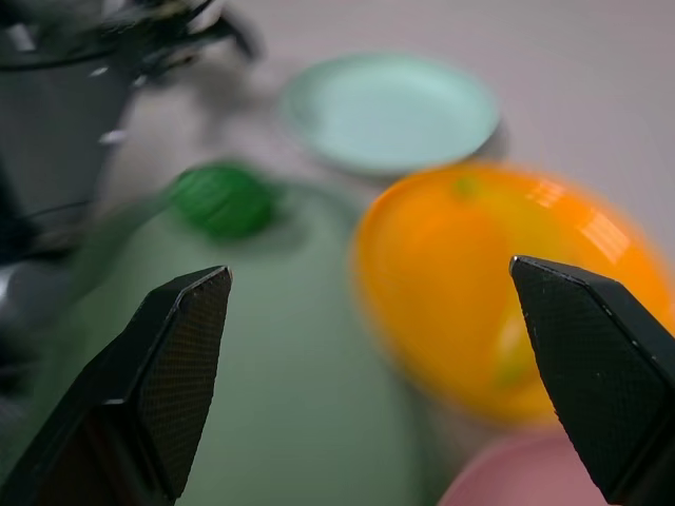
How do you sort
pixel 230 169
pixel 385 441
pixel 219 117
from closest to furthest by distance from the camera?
pixel 385 441 → pixel 230 169 → pixel 219 117

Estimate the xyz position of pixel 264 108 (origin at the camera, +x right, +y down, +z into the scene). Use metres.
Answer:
(-0.066, -0.141, 0.406)

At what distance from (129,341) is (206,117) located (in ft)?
1.22

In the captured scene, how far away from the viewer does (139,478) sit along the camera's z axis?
0.06 m

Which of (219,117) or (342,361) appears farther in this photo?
(219,117)

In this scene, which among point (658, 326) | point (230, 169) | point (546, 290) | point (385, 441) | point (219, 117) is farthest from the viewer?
point (219, 117)

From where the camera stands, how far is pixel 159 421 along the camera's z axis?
62mm

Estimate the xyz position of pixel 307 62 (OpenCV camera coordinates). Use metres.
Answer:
(-0.028, -0.213, 0.467)

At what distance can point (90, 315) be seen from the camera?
259 mm

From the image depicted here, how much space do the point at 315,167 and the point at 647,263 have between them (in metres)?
0.24

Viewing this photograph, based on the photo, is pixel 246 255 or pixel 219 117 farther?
pixel 219 117

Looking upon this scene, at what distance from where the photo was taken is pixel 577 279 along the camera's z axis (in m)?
0.08

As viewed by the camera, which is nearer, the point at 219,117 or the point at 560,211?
the point at 560,211

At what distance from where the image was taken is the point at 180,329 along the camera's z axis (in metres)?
0.07

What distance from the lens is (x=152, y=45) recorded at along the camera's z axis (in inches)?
14.14

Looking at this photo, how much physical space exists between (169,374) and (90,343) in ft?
0.72

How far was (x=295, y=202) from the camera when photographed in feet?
1.04

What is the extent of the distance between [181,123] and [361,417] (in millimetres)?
313

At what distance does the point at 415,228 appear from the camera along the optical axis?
0.980ft

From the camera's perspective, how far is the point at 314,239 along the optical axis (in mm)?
292

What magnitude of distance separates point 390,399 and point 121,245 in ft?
0.69

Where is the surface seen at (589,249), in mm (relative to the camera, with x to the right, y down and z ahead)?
(176, -2, 283)
